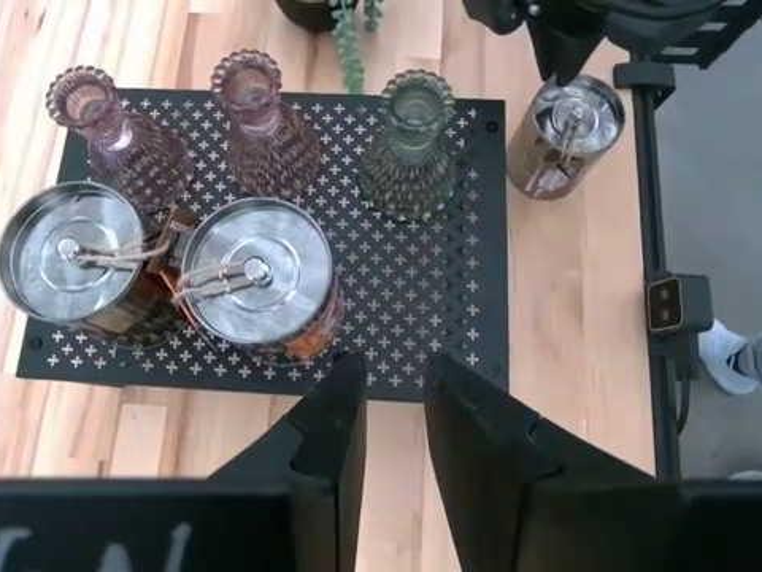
<question>How deep is the silvery lid at x=76, y=220 relative to the fingertips, in the gripper's pointing direction? Answer in a sentence.</question>
<answer>Looking down the gripper's axis, the fingertips are behind the silvery lid at x=76, y=220 by 6.7 inches.</answer>
<question>Need to know: does aligning with the silvery lid at x=76, y=220 require a leftward move of the jaws?</question>
<answer>Yes.</answer>
